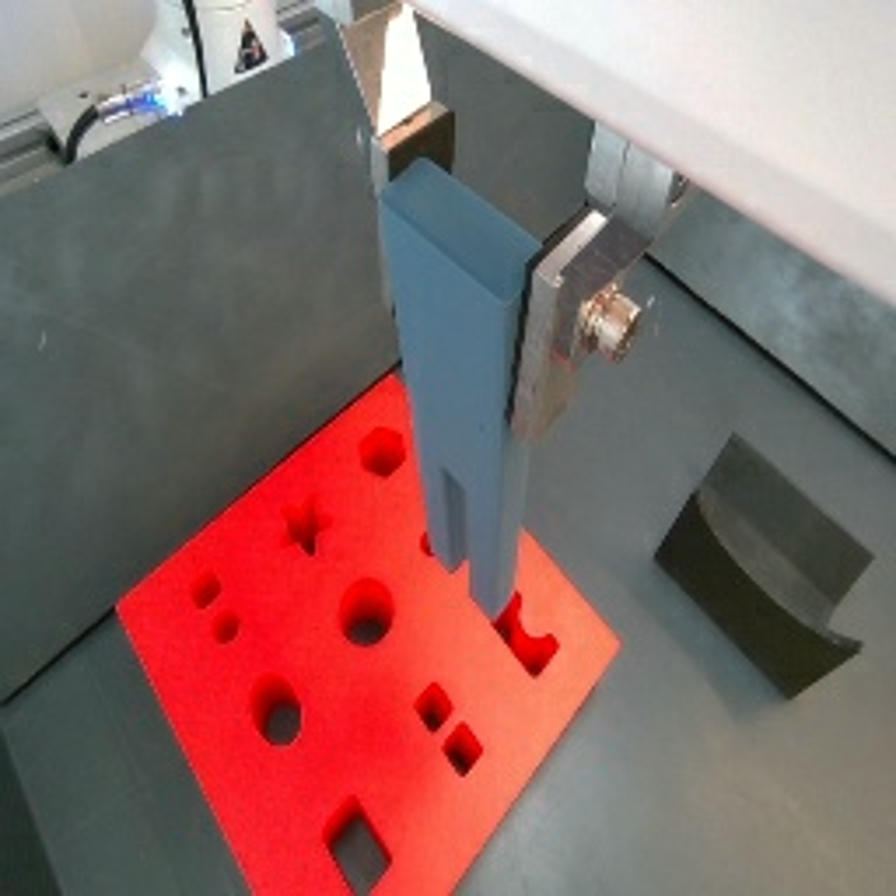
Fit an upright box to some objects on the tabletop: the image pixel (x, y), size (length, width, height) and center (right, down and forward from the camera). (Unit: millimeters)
black curved block: [771, 568]; [120, 118, 64]; [247, 55, 418] mm

